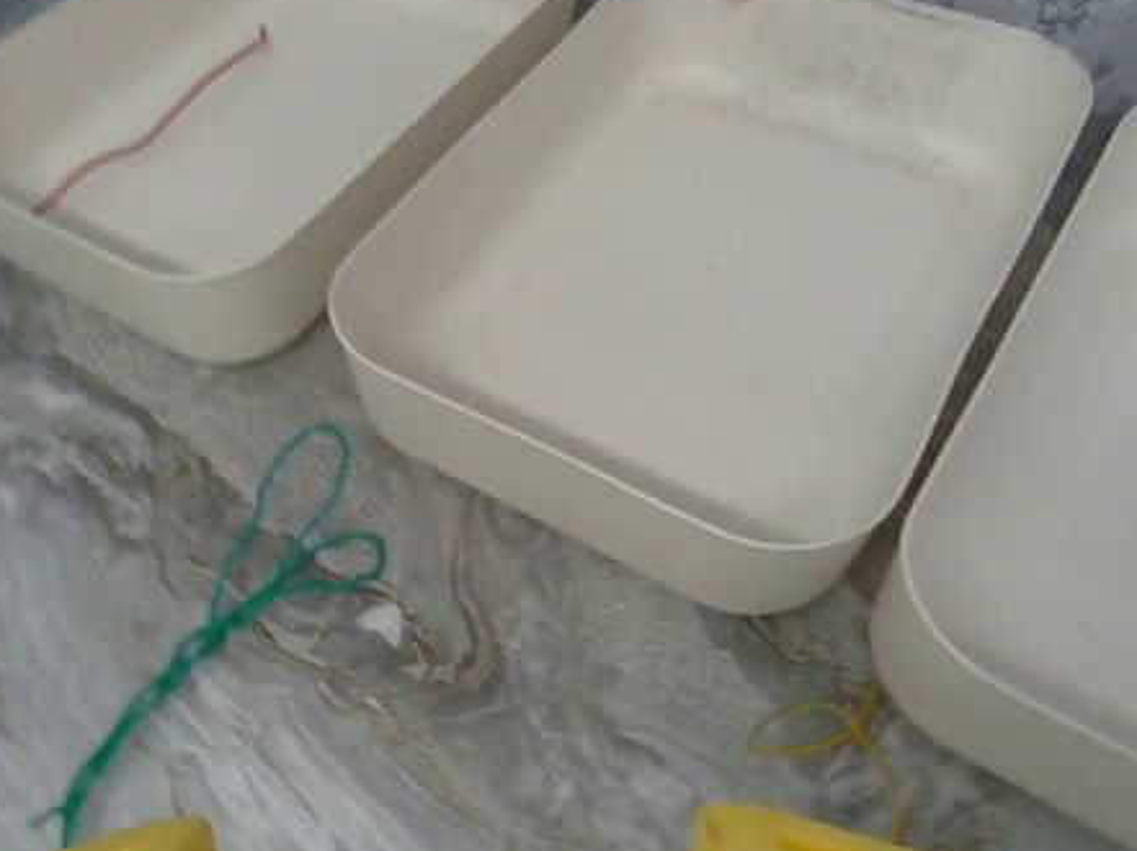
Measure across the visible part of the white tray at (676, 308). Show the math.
True size ≈ 25.8 cm
Edges: (479, 125), (957, 364)
Apparent size = sqrt((957 - 479)^2 + (364 - 125)^2) = 534 px
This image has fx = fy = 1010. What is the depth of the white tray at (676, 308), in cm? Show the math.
Distance from the camera = focal length * true size / apparent size = 1010 * 25.8 / 534 = 48.8 cm
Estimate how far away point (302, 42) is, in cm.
68.5
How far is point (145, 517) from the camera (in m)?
0.48
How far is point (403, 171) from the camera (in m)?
0.51
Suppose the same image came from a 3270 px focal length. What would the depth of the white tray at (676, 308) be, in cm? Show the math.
Distance from the camera = focal length * true size / apparent size = 3270 * 25.8 / 534 = 158.0 cm
